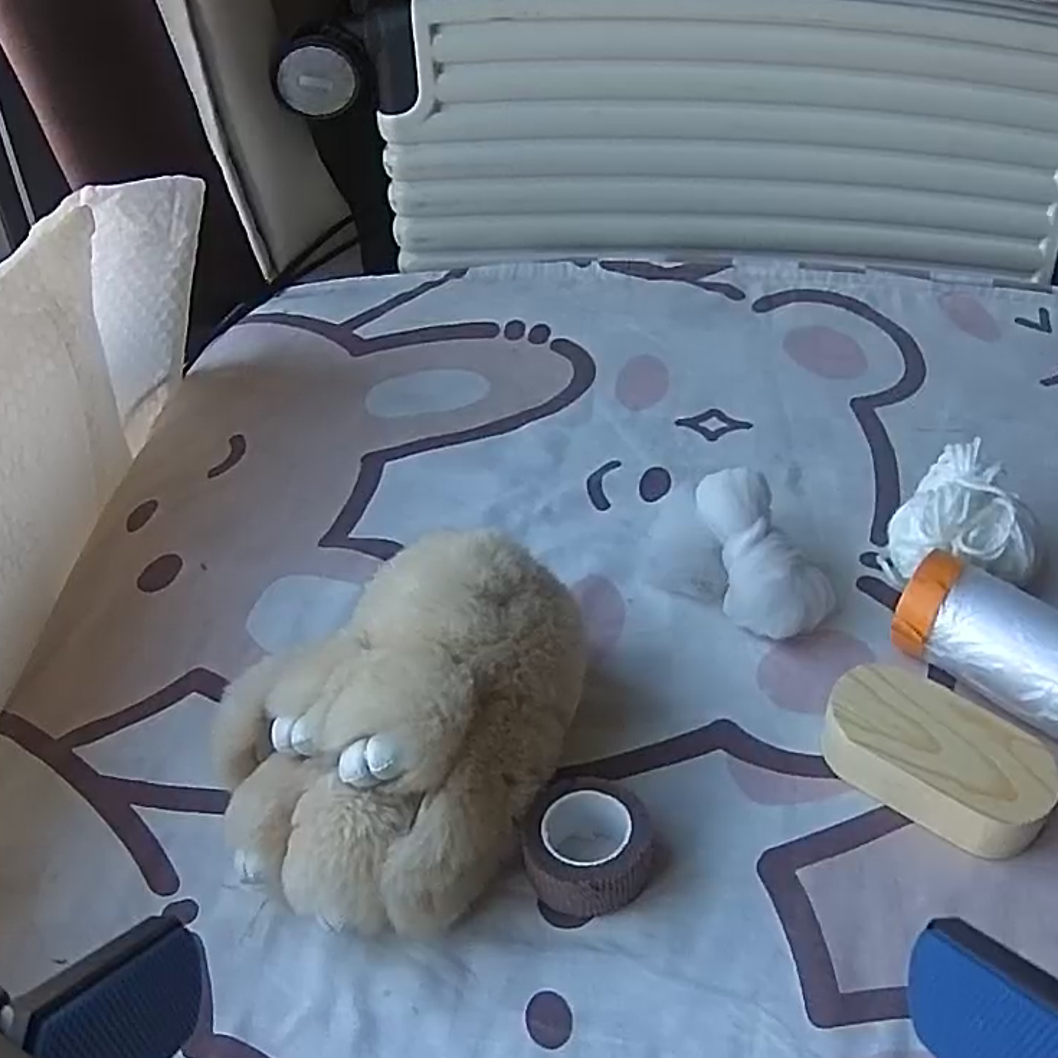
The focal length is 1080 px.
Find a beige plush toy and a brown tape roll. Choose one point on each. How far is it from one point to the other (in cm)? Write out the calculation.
Beige plush toy: pixel (415, 723), depth: about 33.0 cm
Brown tape roll: pixel (590, 852), depth: about 36.5 cm
Offset in the image plane: about 7.2 cm
Depth offset = 36.5 - 33.0 = 3.5 cm
Total distance = sqrt(offset in the image plane^2 + depth offset^2) = sqrt(7.2^2 + 3.5^2) = 8.0 cm
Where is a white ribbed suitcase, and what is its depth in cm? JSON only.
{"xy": [760, 118], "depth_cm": 53.9}
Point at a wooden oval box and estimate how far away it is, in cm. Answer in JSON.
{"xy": [940, 780], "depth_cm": 35.3}
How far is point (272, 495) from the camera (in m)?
0.519
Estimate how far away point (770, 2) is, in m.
0.482
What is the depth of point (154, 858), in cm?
38.9
